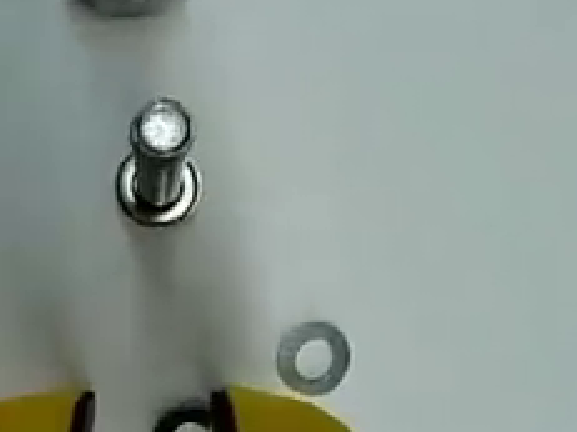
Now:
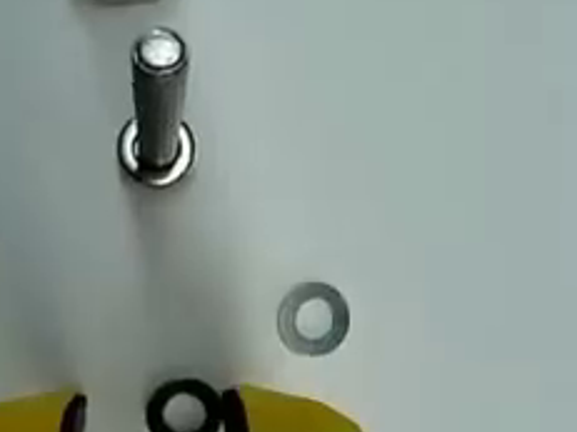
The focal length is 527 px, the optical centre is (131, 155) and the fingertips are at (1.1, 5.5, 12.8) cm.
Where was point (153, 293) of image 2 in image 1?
[154, 328]
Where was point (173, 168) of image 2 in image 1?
[175, 206]
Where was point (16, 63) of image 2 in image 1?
[8, 79]
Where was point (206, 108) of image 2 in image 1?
[211, 132]
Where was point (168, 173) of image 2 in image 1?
[170, 211]
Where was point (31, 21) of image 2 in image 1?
[26, 31]
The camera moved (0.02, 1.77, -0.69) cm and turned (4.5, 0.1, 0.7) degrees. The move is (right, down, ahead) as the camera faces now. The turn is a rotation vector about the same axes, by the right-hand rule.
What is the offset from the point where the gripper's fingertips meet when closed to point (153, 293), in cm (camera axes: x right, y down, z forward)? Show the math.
Match in image 1: (154, 328)
Lens distortion: small
With the camera's turn undone = (154, 328) rotated by (-4.5, -0.1, -0.7) degrees = (156, 375)
Disparity in y = 375 - 293 = 82 px
Pixels from centre = 375 - 155 = 220 px
Depth = (focal length · move down - pixels from centre · move ahead) / disparity = (527 · 1.77 - 220 · (-0.69)) / 82 = (932.79 - (-151.8)) / 82 = 1084.59 / 82 = 13.2 cm
Right of the camera ≈ 0.6 cm
Down from the camera ≈ 3.6 cm
From the fingertips = (right, down, depth) - fingertips = (0.6, 3.6, 13.2) - (1.1, 5.5, 12.8) = (-0.5, -1.9, 0.4) cm
Would the fingertips close on that exact spot? no
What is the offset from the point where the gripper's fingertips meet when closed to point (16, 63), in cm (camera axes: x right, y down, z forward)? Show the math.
Match in image 1: (8, 79)
Lens distortion: small
With the camera's turn undone = (8, 79) rotated by (-4.5, -0.1, -0.7) degrees = (7, 122)
Disparity in y = 122 - 63 = 59 px
Pixels from centre = 122 - 155 = -33 px
Depth = (focal length · move down - pixels from centre · move ahead) / disparity = (527 · 1.77 - (-33) · (-0.69)) / 59 = (932.79 - 22.77) / 59 = 910.02 / 59 = 15.4 cm
Right of the camera ≈ -3.5 cm
Down from the camera ≈ -2.8 cm
From the fingertips = (right, down, depth) - fingertips = (-3.5, -2.8, 15.4) - (1.1, 5.5, 12.8) = (-4.6, -8.3, 2.6) cm
Would the fingertips close on that exact spot? no
